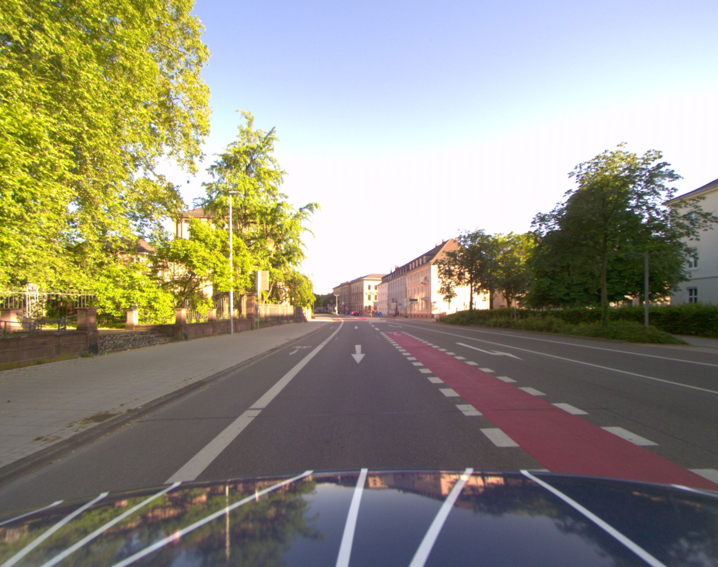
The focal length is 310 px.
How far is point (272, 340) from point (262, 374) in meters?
8.54

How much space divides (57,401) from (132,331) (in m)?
10.0

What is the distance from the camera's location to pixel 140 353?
11.1 m

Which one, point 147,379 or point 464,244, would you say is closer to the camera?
point 147,379

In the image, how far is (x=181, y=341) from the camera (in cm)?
1419

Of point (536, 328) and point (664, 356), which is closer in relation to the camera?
point (664, 356)

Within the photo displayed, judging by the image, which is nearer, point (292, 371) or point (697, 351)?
point (292, 371)

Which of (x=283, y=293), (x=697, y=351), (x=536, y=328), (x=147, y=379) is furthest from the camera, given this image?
(x=283, y=293)

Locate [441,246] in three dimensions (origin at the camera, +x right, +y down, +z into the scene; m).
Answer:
(18.67, -8.07, 70.99)

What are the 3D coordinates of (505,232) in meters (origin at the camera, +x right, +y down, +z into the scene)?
(22.44, -7.65, 48.11)

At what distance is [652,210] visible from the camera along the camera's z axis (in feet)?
46.4

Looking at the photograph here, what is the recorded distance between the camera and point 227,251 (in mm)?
18891

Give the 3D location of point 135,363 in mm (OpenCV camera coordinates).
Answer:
(-6494, 2355, 8988)

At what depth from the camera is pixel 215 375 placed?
7723 mm

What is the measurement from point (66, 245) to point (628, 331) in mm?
42087

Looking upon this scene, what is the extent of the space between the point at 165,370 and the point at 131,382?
51.4 inches

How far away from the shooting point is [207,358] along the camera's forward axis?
1008 centimetres

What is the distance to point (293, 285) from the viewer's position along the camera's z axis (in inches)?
1592

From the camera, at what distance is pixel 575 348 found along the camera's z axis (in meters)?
12.8

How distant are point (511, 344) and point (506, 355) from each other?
417cm

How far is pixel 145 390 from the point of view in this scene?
6297 mm

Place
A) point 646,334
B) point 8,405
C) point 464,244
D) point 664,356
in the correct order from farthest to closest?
point 464,244 → point 646,334 → point 664,356 → point 8,405

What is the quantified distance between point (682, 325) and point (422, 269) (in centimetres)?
5221
